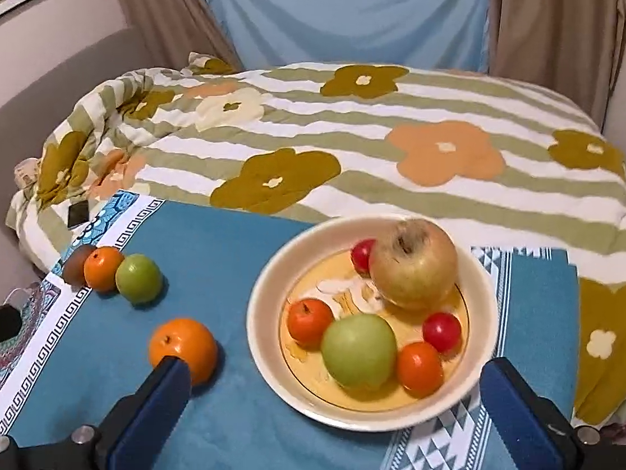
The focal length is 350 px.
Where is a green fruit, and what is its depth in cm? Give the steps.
Position in the image: (358, 346)
Edge pixels: (321, 351), (397, 351)
Size in pixels = 397 − 321 = 76 px
Physical size ≈ 5.2 cm
Distance = focal length × physical size / size in pixels = 350 × 5.2 / 76 = 23.9 cm
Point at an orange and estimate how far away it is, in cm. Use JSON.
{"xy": [184, 339], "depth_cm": 24.7}
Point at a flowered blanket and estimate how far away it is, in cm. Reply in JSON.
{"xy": [505, 162], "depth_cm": 69.7}
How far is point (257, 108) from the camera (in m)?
1.006
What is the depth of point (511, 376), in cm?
8.9
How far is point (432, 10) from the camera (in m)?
1.094
